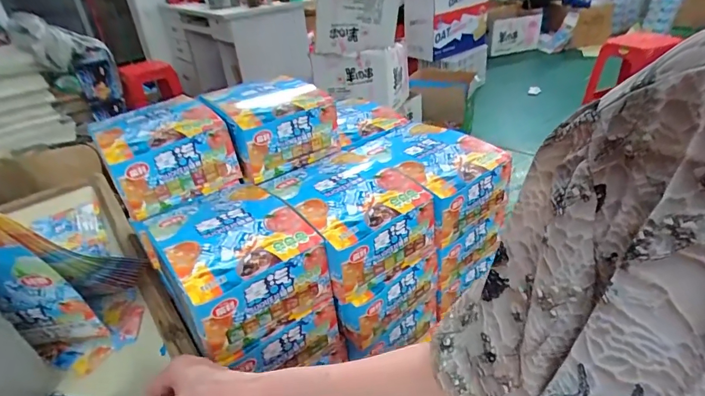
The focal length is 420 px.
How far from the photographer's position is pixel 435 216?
1.803 ft

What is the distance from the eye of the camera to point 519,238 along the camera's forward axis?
270mm

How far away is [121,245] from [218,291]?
407 mm

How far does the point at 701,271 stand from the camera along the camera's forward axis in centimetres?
16.5

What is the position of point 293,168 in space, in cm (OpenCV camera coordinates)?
(-9.0, -4.4, 62.9)

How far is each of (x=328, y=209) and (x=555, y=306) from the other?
0.321 m

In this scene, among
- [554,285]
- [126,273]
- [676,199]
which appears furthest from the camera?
[126,273]

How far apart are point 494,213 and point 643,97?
18.15 inches

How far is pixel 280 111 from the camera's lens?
60.1 cm

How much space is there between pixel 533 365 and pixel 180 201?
1.580 feet

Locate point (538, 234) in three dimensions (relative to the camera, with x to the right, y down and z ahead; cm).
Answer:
(11.7, 2.3, 26.2)

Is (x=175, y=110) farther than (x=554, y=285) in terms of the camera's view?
Yes

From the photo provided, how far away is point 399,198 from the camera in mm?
530

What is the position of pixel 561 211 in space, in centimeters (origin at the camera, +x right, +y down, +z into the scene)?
(10.9, 0.7, 21.9)

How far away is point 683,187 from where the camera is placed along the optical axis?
16.5cm

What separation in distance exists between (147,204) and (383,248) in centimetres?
31.5

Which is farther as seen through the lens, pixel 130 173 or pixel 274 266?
pixel 130 173

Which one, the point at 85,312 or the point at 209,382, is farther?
the point at 85,312

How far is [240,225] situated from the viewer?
49.7cm

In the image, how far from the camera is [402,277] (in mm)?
554

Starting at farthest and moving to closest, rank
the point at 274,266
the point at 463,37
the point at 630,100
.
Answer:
the point at 463,37
the point at 274,266
the point at 630,100

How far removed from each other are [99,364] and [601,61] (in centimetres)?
240.6

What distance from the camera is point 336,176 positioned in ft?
1.906
